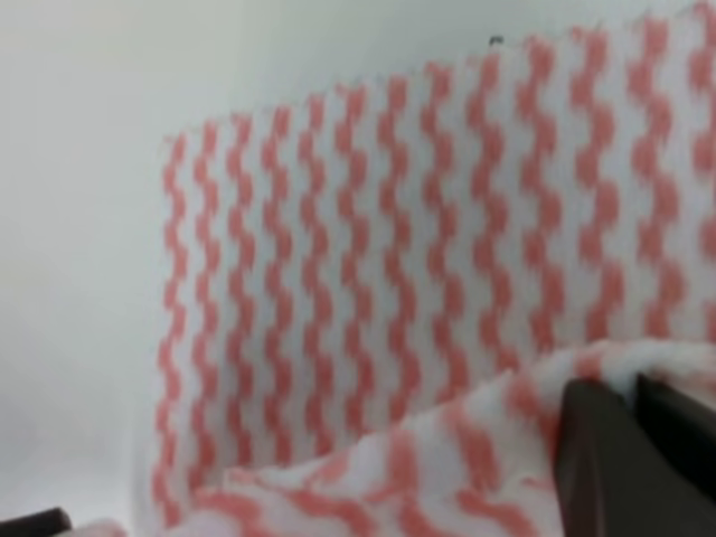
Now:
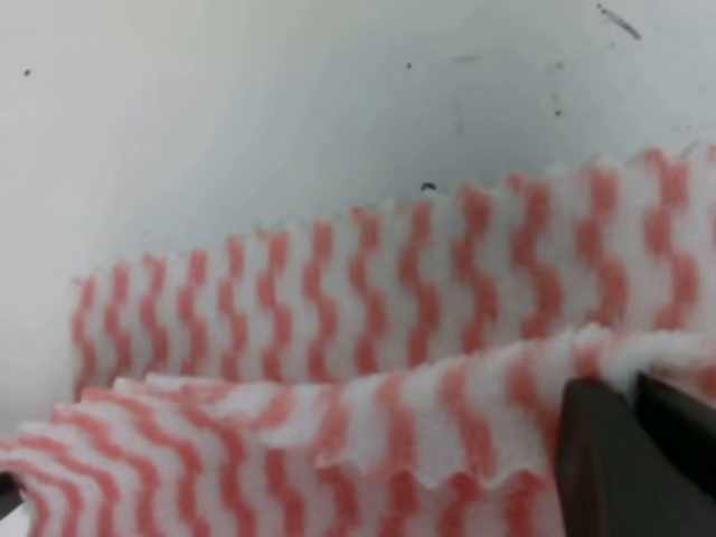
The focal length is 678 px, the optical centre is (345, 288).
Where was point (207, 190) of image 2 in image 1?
[281, 58]
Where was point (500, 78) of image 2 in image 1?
out of view
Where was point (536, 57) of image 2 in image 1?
out of view
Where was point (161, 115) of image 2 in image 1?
out of view
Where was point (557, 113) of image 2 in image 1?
out of view
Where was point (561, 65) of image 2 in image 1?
out of view
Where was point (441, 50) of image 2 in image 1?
out of view
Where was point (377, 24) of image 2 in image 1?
out of view
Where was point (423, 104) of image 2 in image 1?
out of view
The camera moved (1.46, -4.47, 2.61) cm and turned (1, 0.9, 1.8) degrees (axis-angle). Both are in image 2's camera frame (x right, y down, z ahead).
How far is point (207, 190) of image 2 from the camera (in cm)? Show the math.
In image 1: (281, 58)
Lens distortion: small
Corrected for the turn = (281, 58) rotated by (-1, -0.9, -1.8) degrees = (264, 73)
Parallax in y = 73 - 190 = -117 px
Pixels from centre = 73 - 288 = -215 px
Depth = (focal length * move down - pixels from centre * move ahead) / parallax = (678 * (-4.47) - (-215) * 2.61) / (-117) = (-3030.66 - (-561.15)) / (-117) = -2469.51 / (-117) = 21.1 cm
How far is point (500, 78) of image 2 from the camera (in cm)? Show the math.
In image 1: out of view, so can't triangulate
Depth ≈ 18.0 cm
